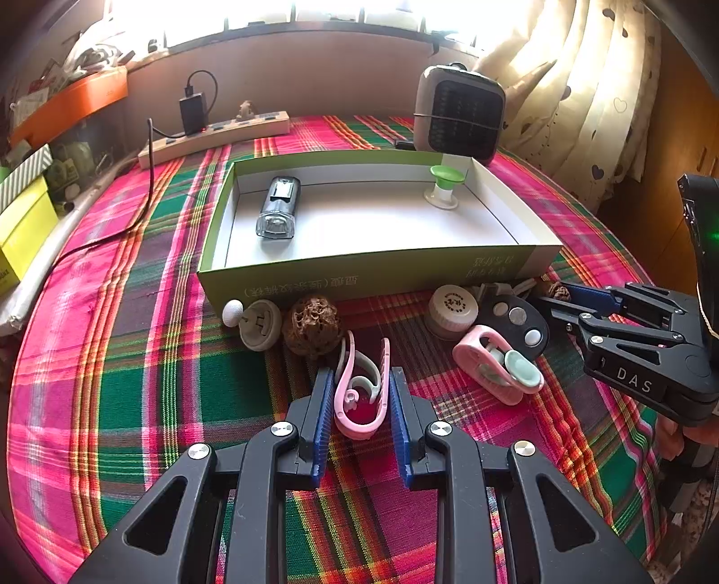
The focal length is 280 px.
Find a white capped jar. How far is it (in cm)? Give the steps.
Location: (451, 310)
Edges: (430, 298), (471, 325)
Apparent size = sqrt((471 - 430)**2 + (325 - 298)**2) = 49 px
Real size ~ 2.6 cm
Depth = focal length * real size / apparent size = 280 * 2.6 / 49 = 14.9 cm
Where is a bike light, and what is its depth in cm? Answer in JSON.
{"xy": [278, 207], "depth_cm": 17.7}
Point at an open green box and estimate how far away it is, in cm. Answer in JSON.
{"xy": [359, 270], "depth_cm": 13.9}
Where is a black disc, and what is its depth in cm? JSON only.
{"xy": [516, 324], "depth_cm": 13.6}
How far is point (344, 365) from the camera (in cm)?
11.8
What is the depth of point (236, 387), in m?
0.122
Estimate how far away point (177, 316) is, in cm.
14.3
